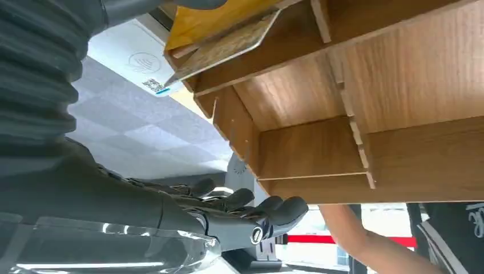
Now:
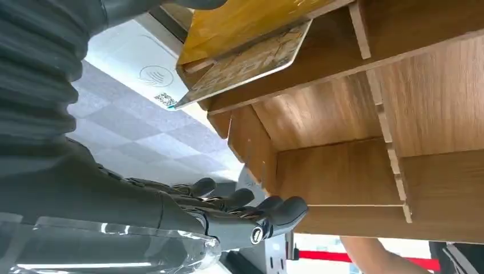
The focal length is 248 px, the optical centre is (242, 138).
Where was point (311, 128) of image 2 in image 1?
[288, 109]
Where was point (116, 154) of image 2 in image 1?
[103, 147]
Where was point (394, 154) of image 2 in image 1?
[356, 126]
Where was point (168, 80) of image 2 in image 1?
[155, 66]
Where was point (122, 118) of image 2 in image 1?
[108, 110]
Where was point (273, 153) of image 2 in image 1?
[255, 133]
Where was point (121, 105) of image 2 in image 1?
[107, 97]
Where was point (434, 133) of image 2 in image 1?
[394, 110]
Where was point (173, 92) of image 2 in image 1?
[161, 77]
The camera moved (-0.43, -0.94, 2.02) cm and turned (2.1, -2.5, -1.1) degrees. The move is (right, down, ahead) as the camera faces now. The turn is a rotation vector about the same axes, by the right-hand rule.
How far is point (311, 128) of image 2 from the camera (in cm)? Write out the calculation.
Match in image 1: (288, 109)
Lens distortion: small
Without the rotation = (288, 109) rotated by (-2.1, 2.5, 1.1) degrees = (300, 119)
Shift in x = 300 - 311 = -11 px
Pixels from centre = 300 - 242 = 58 px
Depth = (focal length * move right - pixels from centre * move ahead) / shift = (248 * (-0.43) - 58 * 2.02) / (-11) = (-106.64 - 117.16) / (-11) = -223.8 / (-11) = 20.3 cm
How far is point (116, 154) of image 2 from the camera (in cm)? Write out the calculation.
Match in image 1: (103, 147)
Lens distortion: small
Without the rotation = (103, 147) rotated by (-2.1, 2.5, 1.1) degrees = (116, 153)
Shift in y = 153 - 154 = -1 px, too small to triangulate
Depth: about 313.3 cm
